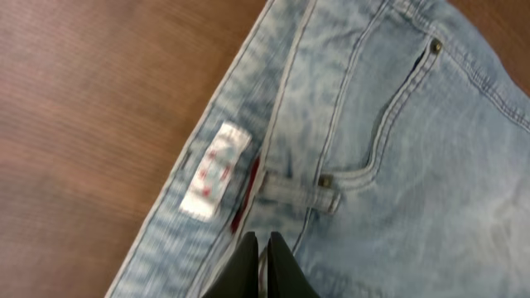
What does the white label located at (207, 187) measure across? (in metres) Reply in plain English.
A gripper closing on the white label located at (207, 187) needs an opening of about 0.018 metres.
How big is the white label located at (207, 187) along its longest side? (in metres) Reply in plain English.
Lengthwise, the white label located at (207, 187) comes in at around 0.054 metres.
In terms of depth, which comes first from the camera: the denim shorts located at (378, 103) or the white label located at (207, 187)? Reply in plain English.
Weighing the denim shorts located at (378, 103) against the white label located at (207, 187) for camera distance, the nearer is the white label.
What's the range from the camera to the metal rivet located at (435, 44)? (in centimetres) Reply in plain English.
Looking through the camera, the metal rivet located at (435, 44) is about 18.7 centimetres away.
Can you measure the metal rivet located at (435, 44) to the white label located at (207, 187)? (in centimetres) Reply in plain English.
Measured point to point, the metal rivet located at (435, 44) and the white label located at (207, 187) are 18.3 centimetres apart.
